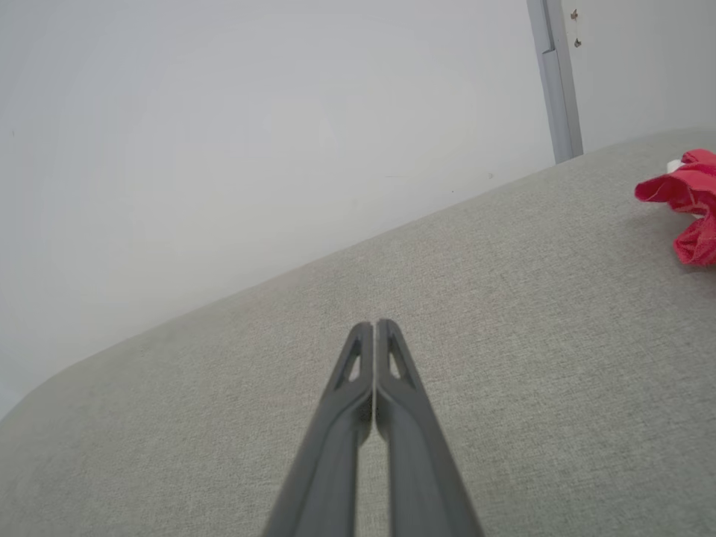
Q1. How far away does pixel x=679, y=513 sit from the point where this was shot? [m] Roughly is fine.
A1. 0.14 m

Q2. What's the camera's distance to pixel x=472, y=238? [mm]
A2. 347 mm

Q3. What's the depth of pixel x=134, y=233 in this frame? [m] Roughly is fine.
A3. 0.65 m

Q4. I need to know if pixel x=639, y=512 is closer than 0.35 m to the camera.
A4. yes

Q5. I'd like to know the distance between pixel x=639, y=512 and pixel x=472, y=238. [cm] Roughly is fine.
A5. 24 cm

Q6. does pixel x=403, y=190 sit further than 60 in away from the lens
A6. no

